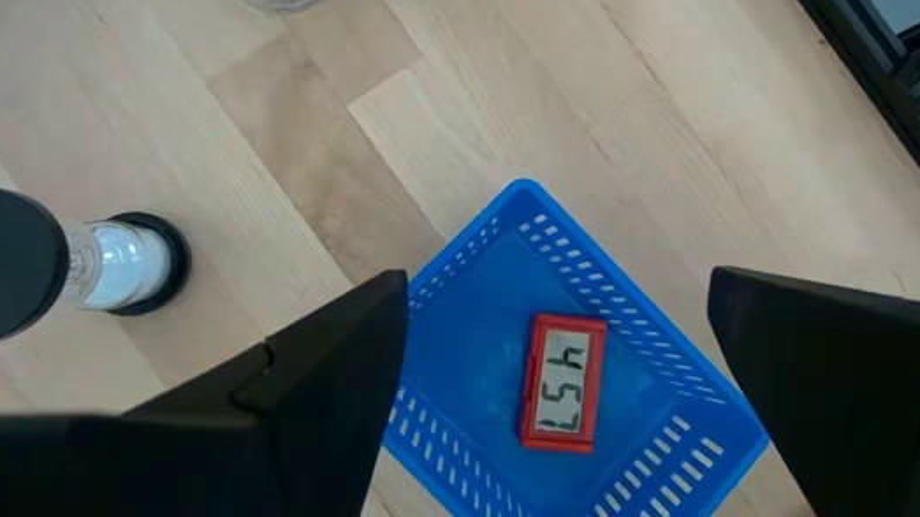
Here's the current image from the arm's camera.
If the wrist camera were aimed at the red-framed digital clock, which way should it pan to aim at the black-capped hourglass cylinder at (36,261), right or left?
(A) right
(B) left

B

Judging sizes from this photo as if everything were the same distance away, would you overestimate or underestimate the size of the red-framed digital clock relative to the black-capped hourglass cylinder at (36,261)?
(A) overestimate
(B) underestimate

B

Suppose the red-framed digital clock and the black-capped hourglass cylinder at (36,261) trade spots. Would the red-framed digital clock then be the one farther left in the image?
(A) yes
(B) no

A

